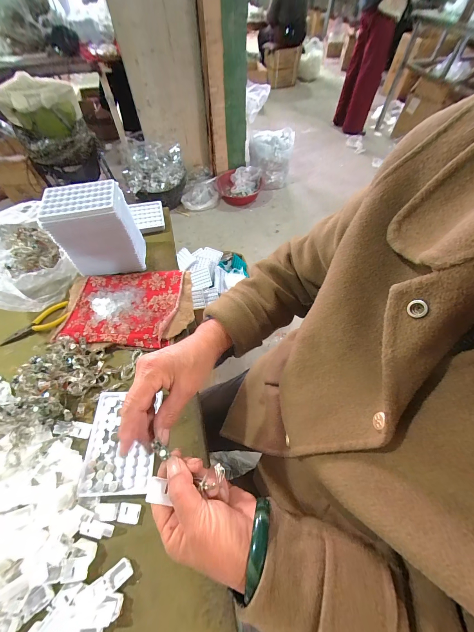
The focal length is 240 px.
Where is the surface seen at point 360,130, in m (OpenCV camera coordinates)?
(1.124, -1.684, 2.212)

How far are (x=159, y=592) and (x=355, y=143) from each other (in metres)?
2.74

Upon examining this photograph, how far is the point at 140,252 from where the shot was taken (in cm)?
50.6

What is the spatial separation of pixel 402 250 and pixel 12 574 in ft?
1.69

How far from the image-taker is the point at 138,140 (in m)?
1.66

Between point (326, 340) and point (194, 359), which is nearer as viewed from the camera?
point (326, 340)

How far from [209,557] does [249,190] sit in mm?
1960

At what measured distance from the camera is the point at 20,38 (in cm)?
135.7

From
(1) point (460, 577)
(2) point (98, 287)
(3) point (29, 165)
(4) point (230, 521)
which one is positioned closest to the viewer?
(1) point (460, 577)

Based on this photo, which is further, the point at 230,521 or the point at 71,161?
the point at 71,161

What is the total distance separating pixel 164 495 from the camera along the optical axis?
223mm

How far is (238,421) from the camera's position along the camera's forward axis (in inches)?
18.23

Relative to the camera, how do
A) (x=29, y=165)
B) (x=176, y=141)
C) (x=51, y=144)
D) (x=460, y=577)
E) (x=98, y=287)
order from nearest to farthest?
(x=460, y=577), (x=98, y=287), (x=51, y=144), (x=29, y=165), (x=176, y=141)

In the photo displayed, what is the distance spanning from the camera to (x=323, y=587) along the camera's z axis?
18.6 cm

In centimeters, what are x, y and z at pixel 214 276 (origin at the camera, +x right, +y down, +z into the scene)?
(-9.7, -16.7, 102.9)

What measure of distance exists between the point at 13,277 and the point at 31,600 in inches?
18.29

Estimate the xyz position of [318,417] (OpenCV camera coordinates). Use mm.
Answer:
(83, 103, 248)

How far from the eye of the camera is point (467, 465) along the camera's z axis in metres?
0.15

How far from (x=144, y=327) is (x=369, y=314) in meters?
0.36

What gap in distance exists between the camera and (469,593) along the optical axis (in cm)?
14.1

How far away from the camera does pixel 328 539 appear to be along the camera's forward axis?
0.22 metres

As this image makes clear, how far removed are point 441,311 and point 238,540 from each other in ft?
0.74

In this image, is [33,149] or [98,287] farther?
[33,149]
